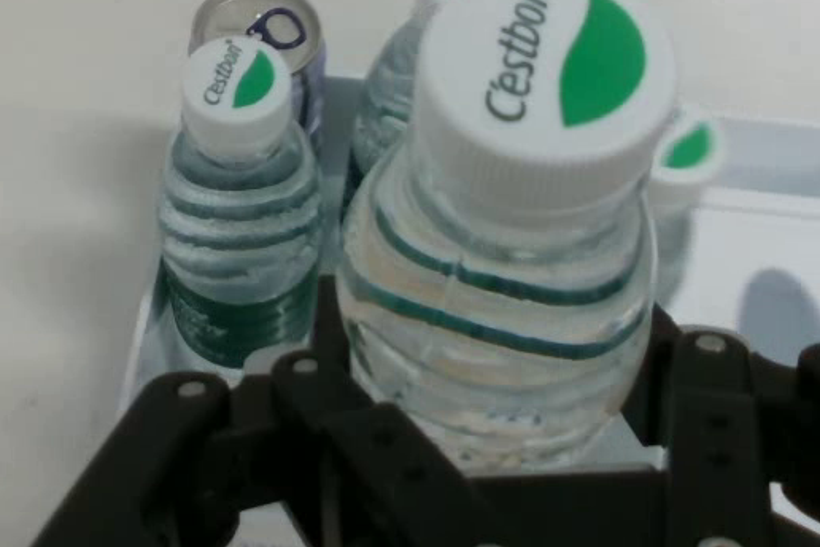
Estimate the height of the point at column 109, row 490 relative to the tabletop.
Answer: 29 centimeters.
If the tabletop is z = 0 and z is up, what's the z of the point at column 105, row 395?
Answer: 0 centimeters.
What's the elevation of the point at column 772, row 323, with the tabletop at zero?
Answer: 8 centimeters.
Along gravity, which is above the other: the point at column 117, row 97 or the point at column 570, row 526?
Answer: The point at column 570, row 526.
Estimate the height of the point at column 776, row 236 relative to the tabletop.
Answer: 8 centimeters.
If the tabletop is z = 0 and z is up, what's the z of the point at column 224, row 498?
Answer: 26 centimeters.
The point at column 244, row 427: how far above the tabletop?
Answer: 27 centimeters.
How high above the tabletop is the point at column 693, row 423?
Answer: 29 centimeters.
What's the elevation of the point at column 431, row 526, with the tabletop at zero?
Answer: 30 centimeters.
